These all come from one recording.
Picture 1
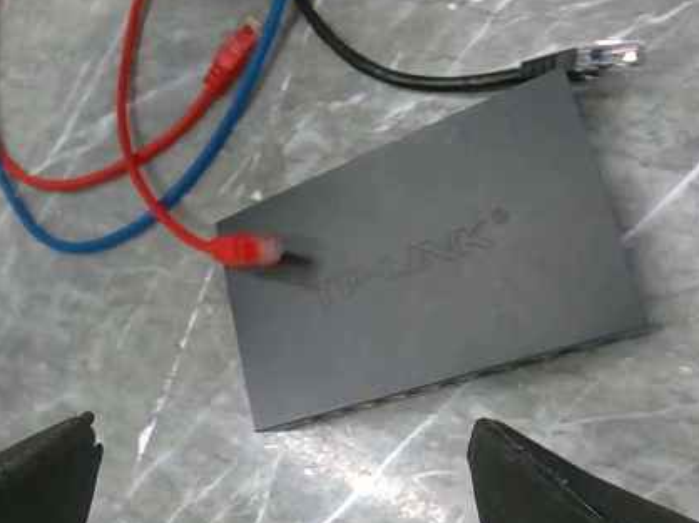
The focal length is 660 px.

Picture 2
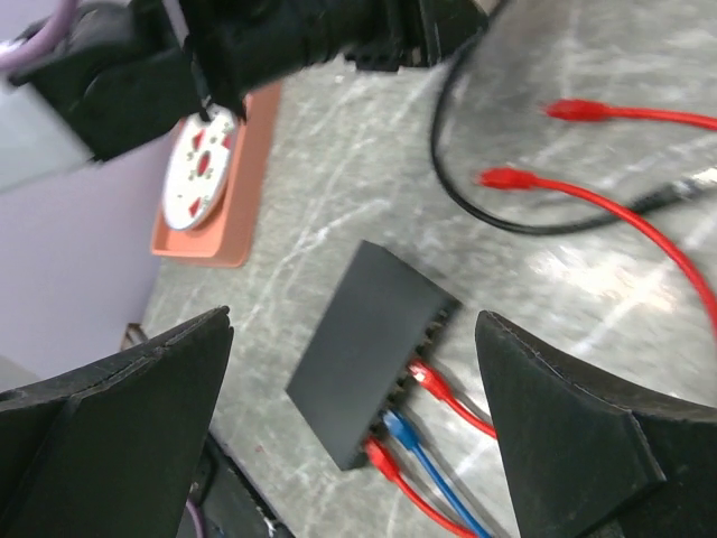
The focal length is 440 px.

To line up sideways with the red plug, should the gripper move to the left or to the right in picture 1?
Left.

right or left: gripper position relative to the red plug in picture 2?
Left.

